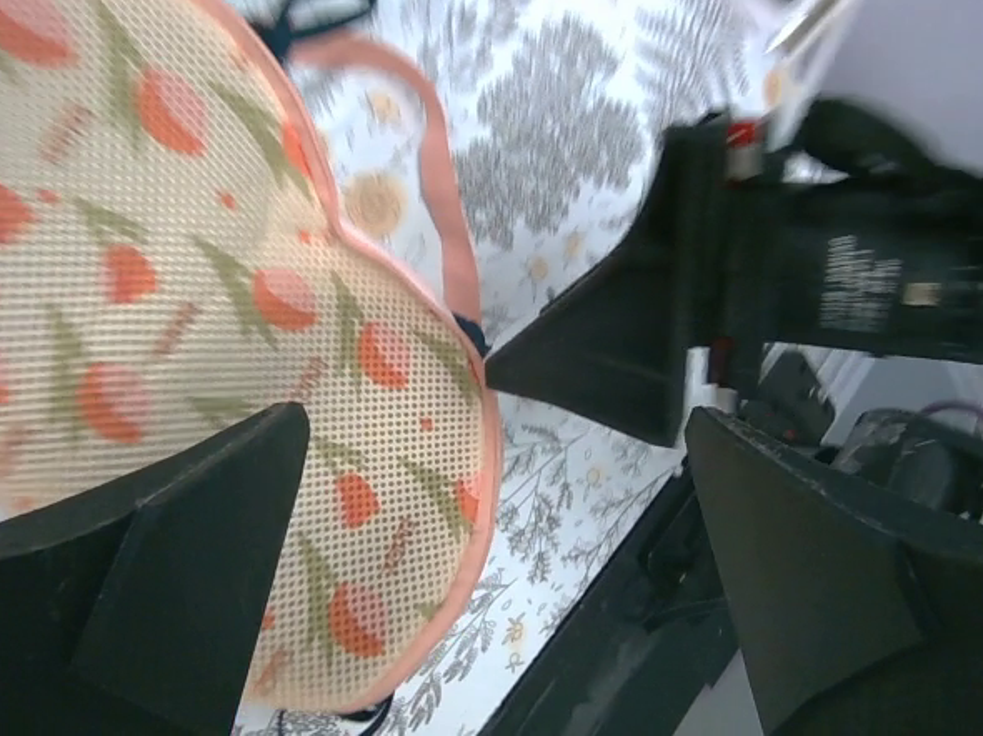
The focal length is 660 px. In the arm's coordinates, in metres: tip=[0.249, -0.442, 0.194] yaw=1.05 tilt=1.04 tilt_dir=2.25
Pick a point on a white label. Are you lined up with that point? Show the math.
White label: pixel (860, 285)
Going straight down, the gripper lands at: (327, 402)
Offset right in the picture ≈ 0.117 m
Offset up in the picture ≈ 0.039 m
Picture right, in the arm's axes = (cos(yaw), sin(yaw)) = (cos(1.05), sin(1.05)) = (0.498, 0.867)
Picture up, in the arm's axes = (-sin(yaw), cos(yaw)) = (-0.867, 0.498)
Move = offset right · picture right + offset up · picture up = 0.117 · (0.498, 0.867) + 0.039 · (-0.867, 0.498) = (0.024, 0.121) m
Goal = tip + move = (0.249, -0.442) + (0.024, 0.121) = (0.273, -0.321) m
Distance to move = √(0.024² + 0.121²) = 0.123 m
Lined up (within 0.02 m)? 0.123 ≥ 0.02, so no
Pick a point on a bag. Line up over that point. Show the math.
Bag: pixel (179, 285)
Going straight down, the gripper lands at: (327, 402)
Offset right in the picture ≈ -0.055 m
Offset up in the picture ≈ 0.042 m
Picture right, in the arm's axes = (cos(yaw), sin(yaw)) = (cos(1.05), sin(1.05)) = (0.498, 0.867)
Picture up, in the arm's axes = (-sin(yaw), cos(yaw)) = (-0.867, 0.498)
Move = offset right · picture right + offset up · picture up = -0.055 · (0.498, 0.867) + 0.042 · (-0.867, 0.498) = (-0.064, -0.027) m
Goal = tip + move = (0.249, -0.442) + (-0.064, -0.027) = (0.185, -0.469) m
Distance to move = √((-0.064)² + (-0.027)²) = 0.069 m
Already lined up (within 0.02 m)? 0.069 ≥ 0.02, so no
